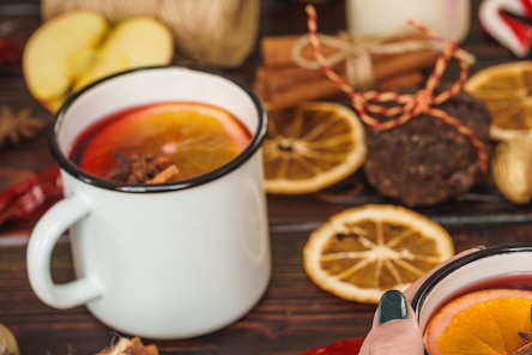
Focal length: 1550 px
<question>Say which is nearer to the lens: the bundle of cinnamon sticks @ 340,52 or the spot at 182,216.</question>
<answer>spot at 182,216</answer>
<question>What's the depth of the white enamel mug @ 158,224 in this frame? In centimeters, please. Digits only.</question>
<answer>58.1</answer>
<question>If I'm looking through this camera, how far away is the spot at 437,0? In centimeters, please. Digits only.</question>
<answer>75.7</answer>
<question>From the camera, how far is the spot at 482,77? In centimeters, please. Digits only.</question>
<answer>75.0</answer>
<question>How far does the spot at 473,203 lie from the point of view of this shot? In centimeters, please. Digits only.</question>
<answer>68.4</answer>
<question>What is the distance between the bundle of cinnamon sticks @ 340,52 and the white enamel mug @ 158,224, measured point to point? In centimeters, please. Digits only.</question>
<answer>17.9</answer>
